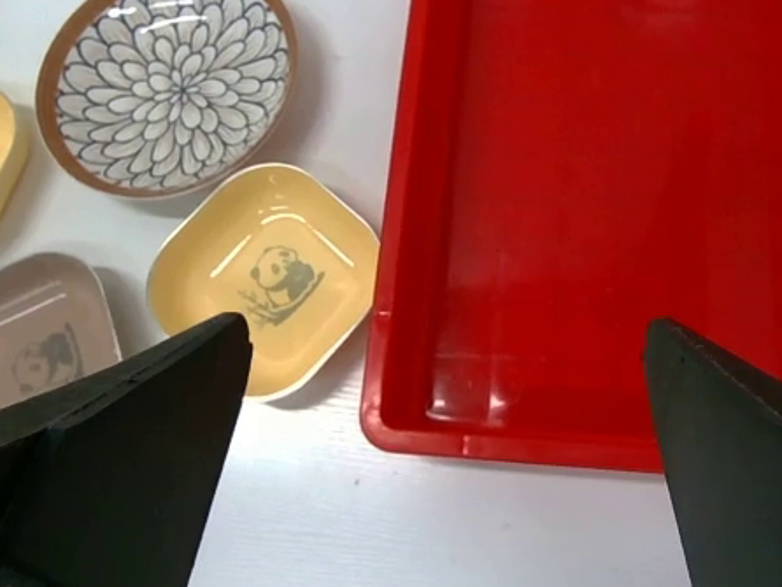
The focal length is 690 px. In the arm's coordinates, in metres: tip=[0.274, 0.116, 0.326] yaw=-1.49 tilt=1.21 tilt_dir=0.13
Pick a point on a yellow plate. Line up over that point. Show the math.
Yellow plate: at (272, 249)
Where the gripper would land: (524, 433)
Gap right in the picture ≈ -0.177 m
Gap up in the picture ≈ 0.128 m
Picture right, in the arm's axes = (cos(yaw), sin(yaw)) = (cos(-1.49), sin(-1.49)) = (0.081, -0.997)
Picture up, in the arm's axes = (-sin(yaw), cos(yaw)) = (0.997, 0.081)
Move = gap right × picture right + gap up × picture up = -0.177 × (0.081, -0.997) + 0.128 × (0.997, 0.081) = (0.113, 0.187) m
Goal = tip + move = (0.274, 0.116) + (0.113, 0.187) = (0.387, 0.303) m
Length of the move = √(0.113² + 0.187²) = 0.218 m
Lined up before moving (within 0.02 m)? 0.218 ≥ 0.02, so no
